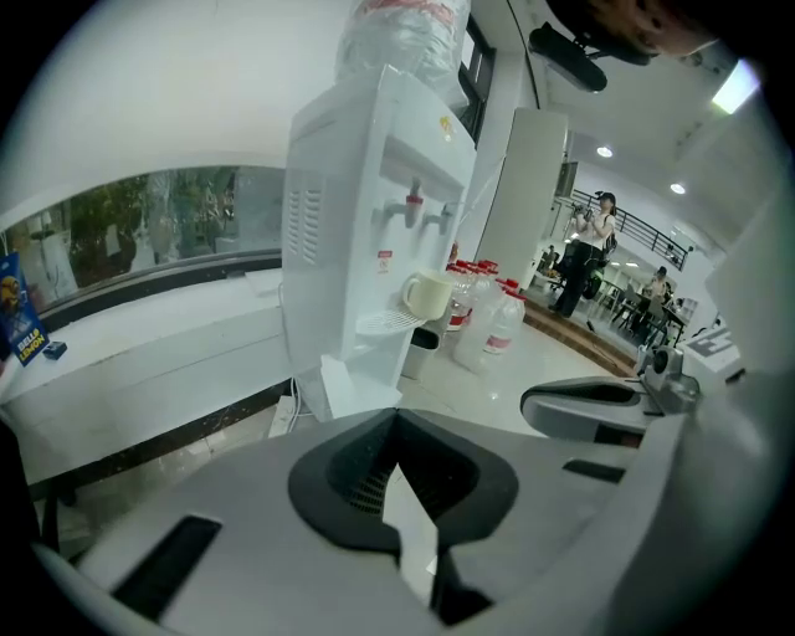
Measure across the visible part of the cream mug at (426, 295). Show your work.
True span ~ 10.0 cm
Edges: (404, 286), (448, 304)
Span in the image = sqrt((448 - 404)**2 + (304 - 286)**2) = 48 px
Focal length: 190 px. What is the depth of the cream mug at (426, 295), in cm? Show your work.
Distance from the camera = focal length * true span / span in the image = 190 * 10.0 / 48 = 39.6 cm
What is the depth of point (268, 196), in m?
0.600
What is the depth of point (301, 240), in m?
0.314
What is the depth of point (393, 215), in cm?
29.0
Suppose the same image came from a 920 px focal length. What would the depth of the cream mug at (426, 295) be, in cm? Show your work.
Distance from the camera = focal length * true span / span in the image = 920 * 10.0 / 48 = 191.7 cm
